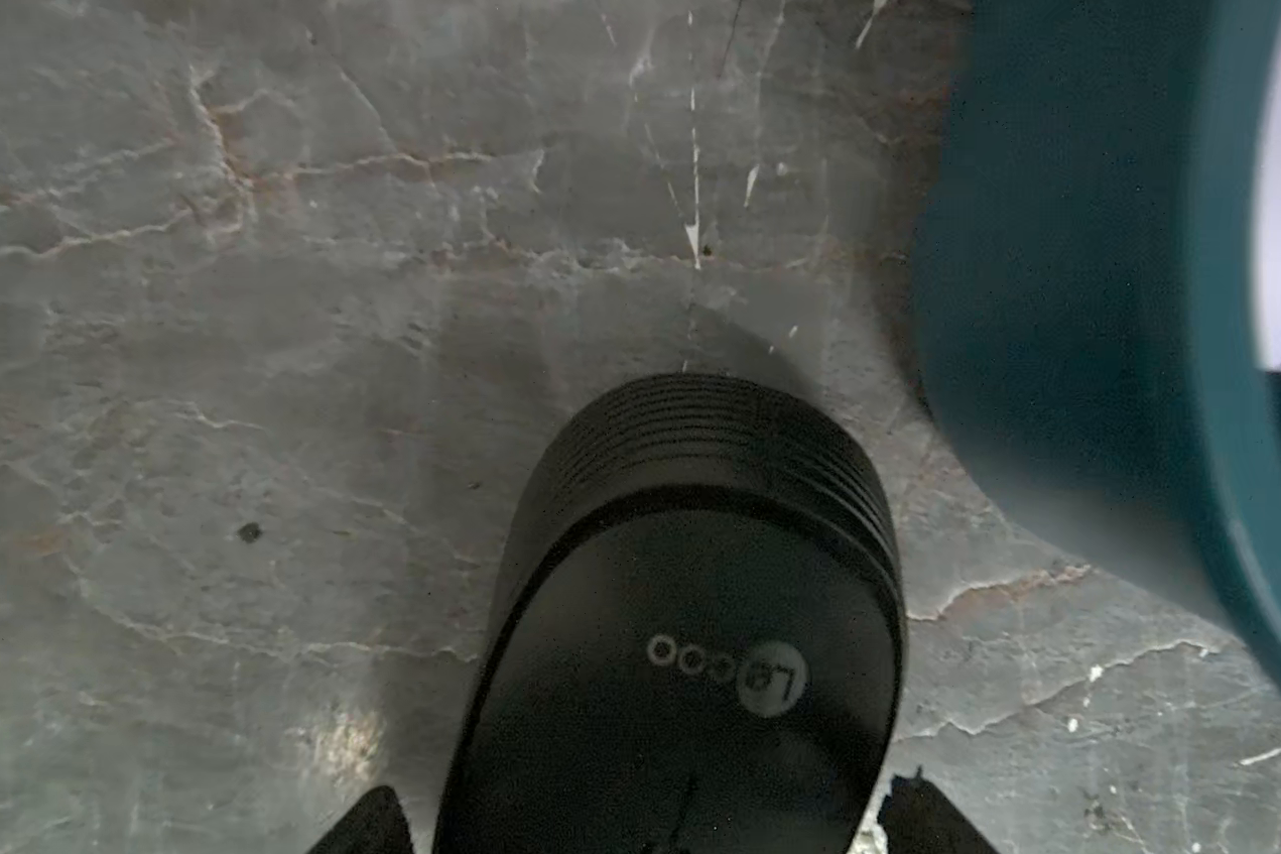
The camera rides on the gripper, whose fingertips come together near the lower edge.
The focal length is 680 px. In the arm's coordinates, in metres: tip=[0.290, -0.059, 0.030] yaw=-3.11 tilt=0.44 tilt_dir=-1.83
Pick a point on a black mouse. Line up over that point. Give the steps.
Black mouse: pixel (679, 712)
Spot straight below the gripper: (650, 836)
Error right in the picture: about 0.003 m
Error up in the picture: about 0.021 m
Picture right, in the arm's axes = (cos(yaw), sin(yaw)) = (cos(-3.11), sin(-3.11)) = (-1.000, -0.032)
Picture up, in the arm's axes = (-sin(yaw), cos(yaw)) = (0.032, -1.000)
Move = error right * picture right + error up * picture up = 0.003 * (-1.000, -0.032) + 0.021 * (0.032, -1.000) = (-0.002, -0.021) m
Goal = tip + move = (0.290, -0.059) + (-0.002, -0.021) = (0.288, -0.080) m
Length of the move = sqrt((-0.002)^2 + (-0.021)^2) = 0.021 m
Lined up before the move (within 0.02 m)? 0.021 >= 0.02, so no
